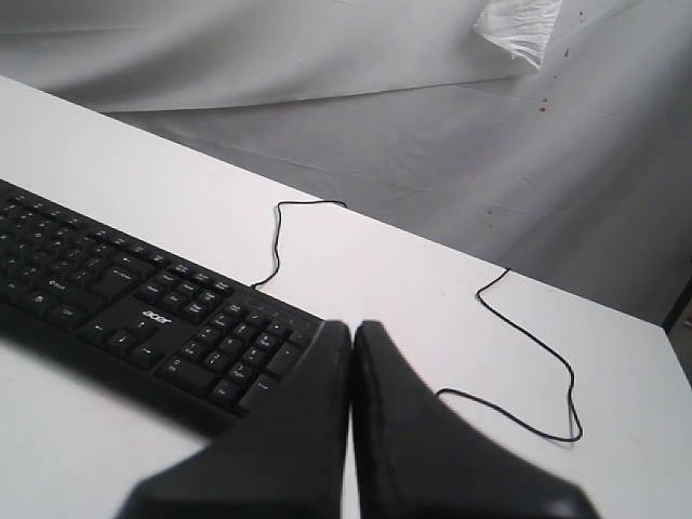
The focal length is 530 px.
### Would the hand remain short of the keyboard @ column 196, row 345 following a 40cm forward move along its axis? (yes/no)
No.

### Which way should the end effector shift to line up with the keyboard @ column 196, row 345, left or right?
left

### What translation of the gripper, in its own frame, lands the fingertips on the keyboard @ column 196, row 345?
Left 10.4cm, down 12.9cm and forward 22.7cm.

